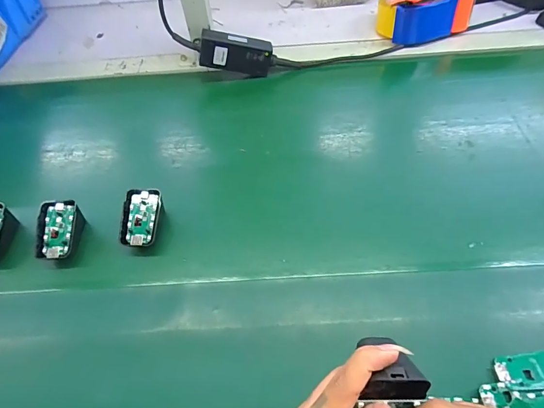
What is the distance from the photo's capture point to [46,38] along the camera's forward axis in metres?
0.732

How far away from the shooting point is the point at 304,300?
0.366 meters

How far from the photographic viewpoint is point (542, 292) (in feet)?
1.172

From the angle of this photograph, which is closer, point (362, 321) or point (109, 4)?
point (362, 321)

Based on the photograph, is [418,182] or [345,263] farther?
[418,182]

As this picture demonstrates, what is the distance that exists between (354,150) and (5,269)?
1.523ft

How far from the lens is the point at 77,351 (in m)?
0.347

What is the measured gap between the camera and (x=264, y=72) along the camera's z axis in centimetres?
61.3

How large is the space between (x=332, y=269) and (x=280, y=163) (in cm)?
16.8

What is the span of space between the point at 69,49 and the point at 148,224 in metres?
0.501

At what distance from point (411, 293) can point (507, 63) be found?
2.026 feet

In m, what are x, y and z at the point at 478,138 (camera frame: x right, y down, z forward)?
(0.291, -0.092, 0.500)

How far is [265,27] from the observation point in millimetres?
712

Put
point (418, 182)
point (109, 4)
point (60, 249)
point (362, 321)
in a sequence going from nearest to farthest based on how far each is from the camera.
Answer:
point (362, 321) < point (60, 249) < point (418, 182) < point (109, 4)

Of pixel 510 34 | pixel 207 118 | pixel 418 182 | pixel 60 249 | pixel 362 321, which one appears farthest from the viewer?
pixel 510 34

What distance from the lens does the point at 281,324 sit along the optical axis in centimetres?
35.3

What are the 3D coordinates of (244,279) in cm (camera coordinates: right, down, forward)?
(-3.1, 8.4, 39.4)

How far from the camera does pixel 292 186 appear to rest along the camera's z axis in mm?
472

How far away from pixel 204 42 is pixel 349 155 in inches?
11.36

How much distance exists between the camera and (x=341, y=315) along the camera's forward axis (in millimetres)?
359

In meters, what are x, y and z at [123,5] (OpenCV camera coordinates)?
(-0.339, -0.455, 0.812)

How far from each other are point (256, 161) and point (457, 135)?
288 mm

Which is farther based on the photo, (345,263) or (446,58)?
(446,58)
